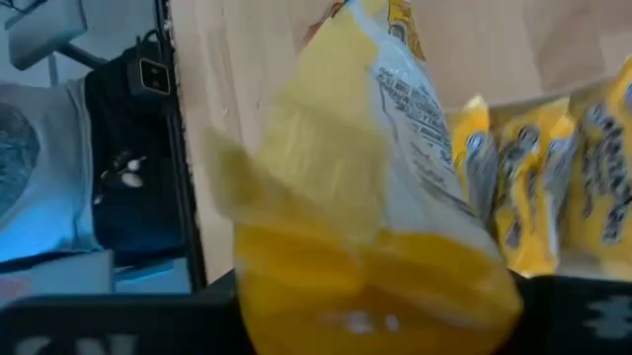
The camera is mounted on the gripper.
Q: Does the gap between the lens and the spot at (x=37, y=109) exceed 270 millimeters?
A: Yes.
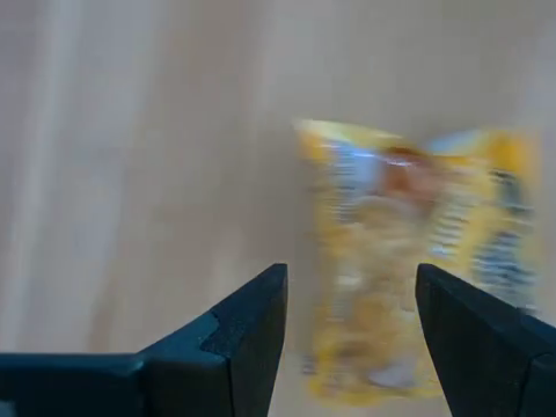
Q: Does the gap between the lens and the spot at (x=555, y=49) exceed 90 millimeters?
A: Yes.
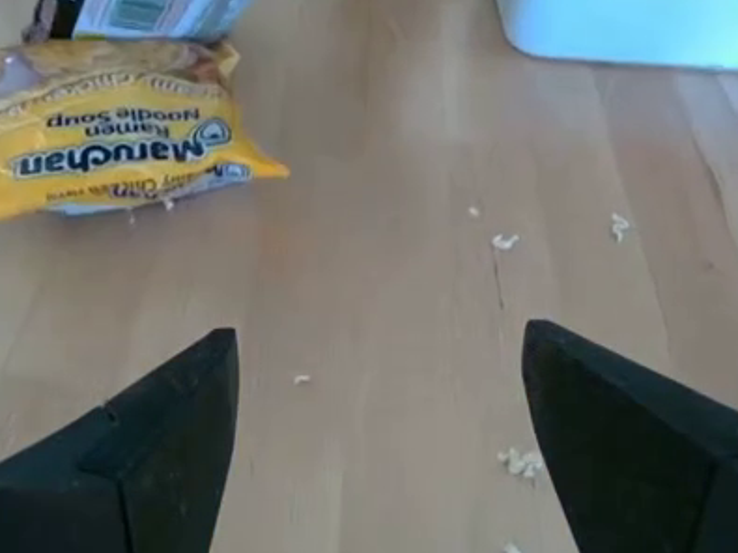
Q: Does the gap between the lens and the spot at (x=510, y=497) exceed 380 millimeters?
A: No.
